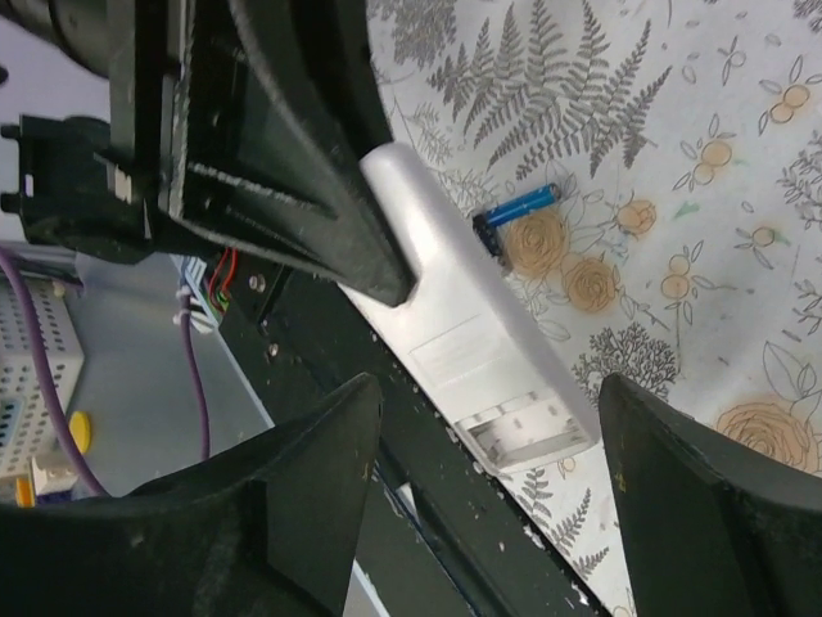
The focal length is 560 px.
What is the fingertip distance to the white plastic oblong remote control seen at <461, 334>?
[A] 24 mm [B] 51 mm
B
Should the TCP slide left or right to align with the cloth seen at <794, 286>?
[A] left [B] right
B
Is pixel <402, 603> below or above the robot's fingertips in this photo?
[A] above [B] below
B
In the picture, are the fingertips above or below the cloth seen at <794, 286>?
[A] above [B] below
B
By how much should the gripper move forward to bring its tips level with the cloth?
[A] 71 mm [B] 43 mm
A
